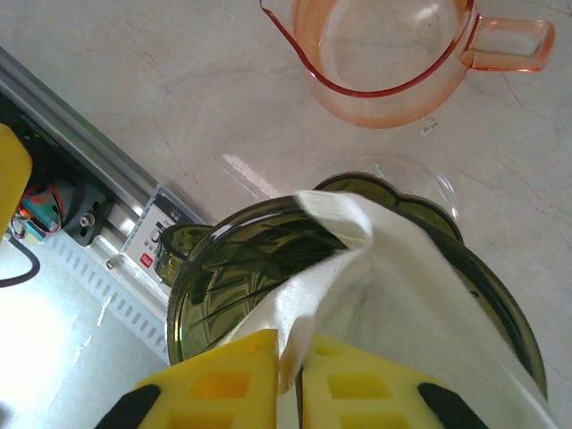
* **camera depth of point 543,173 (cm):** 21.5
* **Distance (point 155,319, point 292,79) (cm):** 26.4
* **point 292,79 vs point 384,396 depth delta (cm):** 18.9
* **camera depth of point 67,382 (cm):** 42.7
